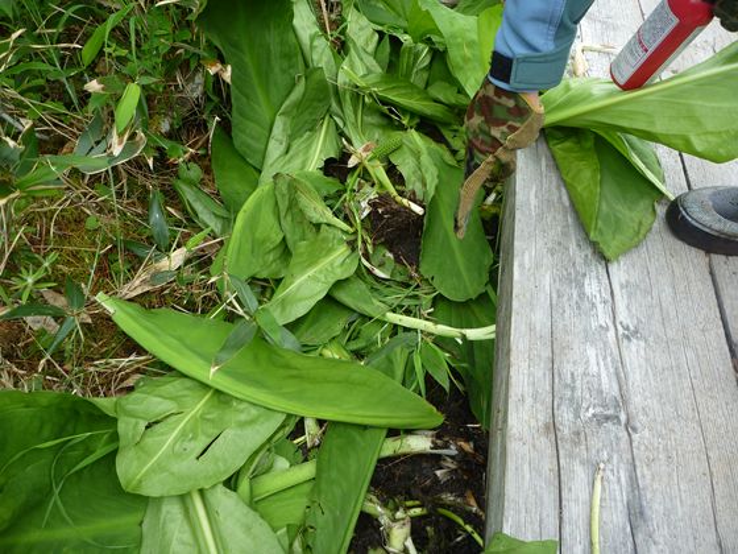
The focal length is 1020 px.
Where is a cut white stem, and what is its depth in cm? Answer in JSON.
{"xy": [440, 327], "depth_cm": 153.0}
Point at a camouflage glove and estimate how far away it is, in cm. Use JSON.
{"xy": [494, 141], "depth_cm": 144.3}
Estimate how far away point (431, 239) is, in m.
1.600
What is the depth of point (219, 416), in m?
1.396
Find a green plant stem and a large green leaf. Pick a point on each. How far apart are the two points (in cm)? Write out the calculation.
Green plant stem: at (310, 468), depth ~ 141.9 cm
Large green leaf: at (274, 371), depth ~ 142.6 cm
Offset across the image ~ 14.4 cm
Depth offset = 142.6 - 141.9 = 0.7 cm
Distance = sqrt(offset across the image**2 + depth offset**2) = sqrt(14.4**2 + 0.7**2) = 14.4 cm
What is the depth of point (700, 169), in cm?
155.9
